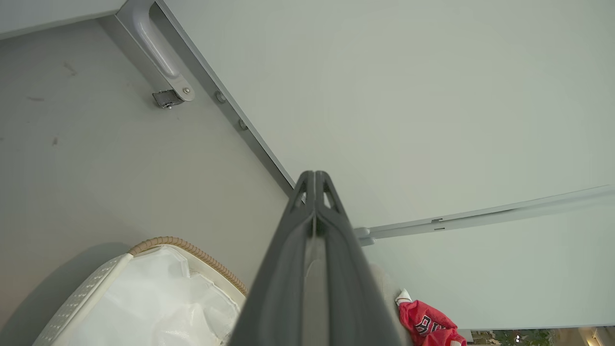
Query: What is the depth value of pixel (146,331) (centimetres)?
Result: 36.1 cm
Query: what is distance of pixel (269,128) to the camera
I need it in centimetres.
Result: 70.2 cm
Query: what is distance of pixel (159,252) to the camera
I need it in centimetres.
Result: 33.8 cm
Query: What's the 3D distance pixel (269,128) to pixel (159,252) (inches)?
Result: 17.6 in
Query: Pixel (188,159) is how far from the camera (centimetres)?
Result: 57.5 cm
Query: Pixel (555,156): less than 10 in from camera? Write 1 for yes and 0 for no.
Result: 0
